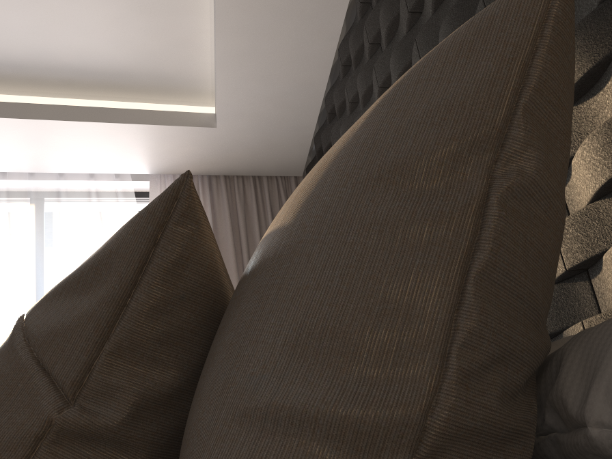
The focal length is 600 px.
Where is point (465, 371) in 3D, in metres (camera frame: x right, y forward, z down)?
(0.11, 0.41, 0.10)

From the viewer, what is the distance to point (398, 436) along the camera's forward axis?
39 centimetres

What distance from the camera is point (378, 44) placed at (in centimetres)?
233

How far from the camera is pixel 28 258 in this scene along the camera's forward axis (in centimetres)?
333

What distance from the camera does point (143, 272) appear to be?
601 mm

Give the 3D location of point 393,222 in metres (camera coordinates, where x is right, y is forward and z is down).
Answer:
(0.07, 0.46, -0.01)

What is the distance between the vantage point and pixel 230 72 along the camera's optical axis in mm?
2879

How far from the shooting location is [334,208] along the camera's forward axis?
49 centimetres

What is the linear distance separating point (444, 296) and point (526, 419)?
0.12 metres

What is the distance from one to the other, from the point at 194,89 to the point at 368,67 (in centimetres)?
121

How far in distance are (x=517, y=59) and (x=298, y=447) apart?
13.4 inches

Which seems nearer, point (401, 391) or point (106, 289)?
point (401, 391)

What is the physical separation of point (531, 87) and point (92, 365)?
47 cm

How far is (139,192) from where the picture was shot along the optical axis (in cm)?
388

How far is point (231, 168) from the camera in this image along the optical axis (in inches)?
148

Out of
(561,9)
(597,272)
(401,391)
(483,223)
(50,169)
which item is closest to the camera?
(401,391)

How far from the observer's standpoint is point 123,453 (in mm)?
589

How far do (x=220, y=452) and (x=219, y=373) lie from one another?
7cm

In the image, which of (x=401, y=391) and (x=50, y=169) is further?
(x=50, y=169)

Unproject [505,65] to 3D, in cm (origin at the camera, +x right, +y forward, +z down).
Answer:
(16, 47, -13)

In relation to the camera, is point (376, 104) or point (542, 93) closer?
point (542, 93)

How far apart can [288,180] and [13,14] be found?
1.84 metres

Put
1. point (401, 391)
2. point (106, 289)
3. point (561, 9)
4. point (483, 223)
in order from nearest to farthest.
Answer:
1. point (401, 391)
2. point (483, 223)
3. point (561, 9)
4. point (106, 289)
